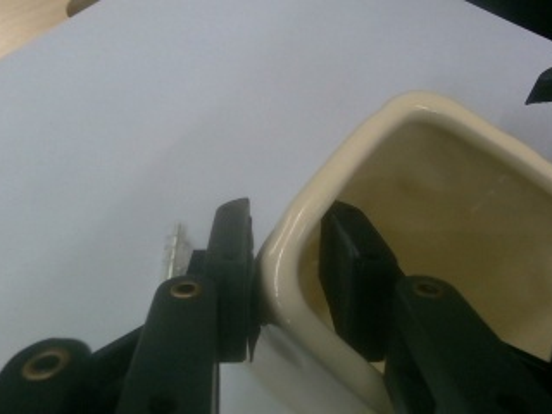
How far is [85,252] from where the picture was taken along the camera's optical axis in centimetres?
21.2

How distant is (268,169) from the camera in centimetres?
26.4

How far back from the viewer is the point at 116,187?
235 mm

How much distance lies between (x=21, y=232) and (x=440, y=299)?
22.9 centimetres

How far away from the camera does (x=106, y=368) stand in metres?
0.062

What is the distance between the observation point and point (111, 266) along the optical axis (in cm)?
21.2

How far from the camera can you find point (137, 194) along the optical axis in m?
0.236

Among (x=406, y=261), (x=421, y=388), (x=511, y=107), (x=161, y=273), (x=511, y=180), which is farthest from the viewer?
(x=511, y=107)

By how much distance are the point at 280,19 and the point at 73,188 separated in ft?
0.773

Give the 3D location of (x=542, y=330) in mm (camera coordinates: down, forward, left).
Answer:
(31, 99, -67)

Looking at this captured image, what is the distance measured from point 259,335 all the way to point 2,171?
23.0 centimetres

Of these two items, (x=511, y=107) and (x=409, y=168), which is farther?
(x=511, y=107)

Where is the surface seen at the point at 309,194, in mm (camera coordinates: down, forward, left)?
(-3, 77, -7)

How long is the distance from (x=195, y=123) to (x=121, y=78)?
0.229ft

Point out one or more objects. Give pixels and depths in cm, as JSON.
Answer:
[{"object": "cup", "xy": [480, 225], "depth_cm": 11.1}]

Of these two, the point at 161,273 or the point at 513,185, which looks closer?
the point at 513,185

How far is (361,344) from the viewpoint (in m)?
0.078

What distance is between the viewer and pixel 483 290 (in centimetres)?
12.9
